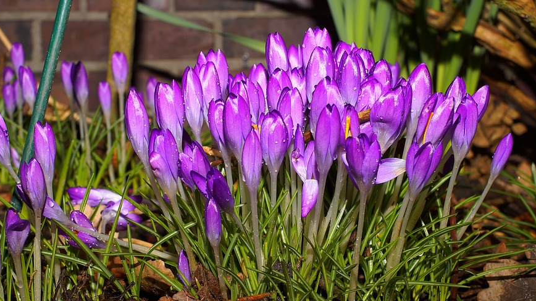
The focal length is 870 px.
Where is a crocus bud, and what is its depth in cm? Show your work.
Location: (138, 126)
Edge pixels: (131, 90), (144, 163)
Span in pixels = √((144 - 131)² + (163 - 90)²) = 74 px
Real span ≈ 4.2 cm
Distance from the camera = focal length × real span / span in pixels = 870 × 4.2 / 74 = 49.4 cm
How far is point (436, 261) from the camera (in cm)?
51.9
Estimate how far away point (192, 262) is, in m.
0.518
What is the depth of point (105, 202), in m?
0.581
